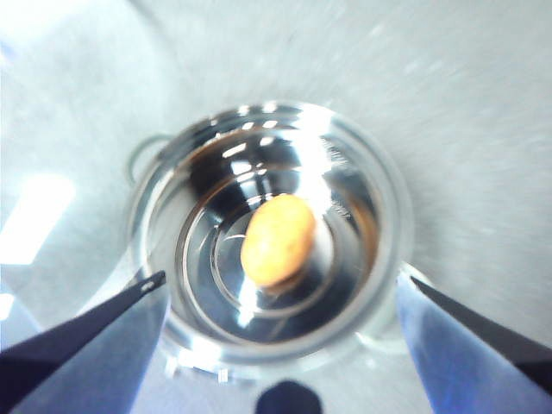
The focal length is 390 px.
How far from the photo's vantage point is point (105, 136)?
53.5cm

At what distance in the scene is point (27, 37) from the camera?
2.061 feet

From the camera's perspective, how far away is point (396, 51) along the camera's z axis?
53.7 cm

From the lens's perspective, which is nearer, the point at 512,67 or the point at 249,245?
the point at 249,245

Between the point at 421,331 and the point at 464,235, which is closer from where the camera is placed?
the point at 421,331

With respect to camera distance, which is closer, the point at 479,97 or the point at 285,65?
the point at 479,97

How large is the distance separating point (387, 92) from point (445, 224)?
0.631 ft

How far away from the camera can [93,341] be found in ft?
0.279

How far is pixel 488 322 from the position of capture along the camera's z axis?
9.5 centimetres

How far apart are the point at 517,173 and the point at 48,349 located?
0.490m

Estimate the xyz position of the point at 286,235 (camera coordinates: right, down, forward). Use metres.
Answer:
(0.003, 0.026, 0.335)

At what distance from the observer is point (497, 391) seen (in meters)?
0.075

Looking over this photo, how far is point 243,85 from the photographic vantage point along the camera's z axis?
54.4 cm

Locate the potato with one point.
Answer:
(278, 241)

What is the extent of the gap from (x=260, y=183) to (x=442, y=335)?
1.047 ft

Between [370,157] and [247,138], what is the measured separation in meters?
0.116

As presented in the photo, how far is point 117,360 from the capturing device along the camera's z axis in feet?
0.295

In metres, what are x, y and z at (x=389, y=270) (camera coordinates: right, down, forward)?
(0.080, 0.048, 0.291)
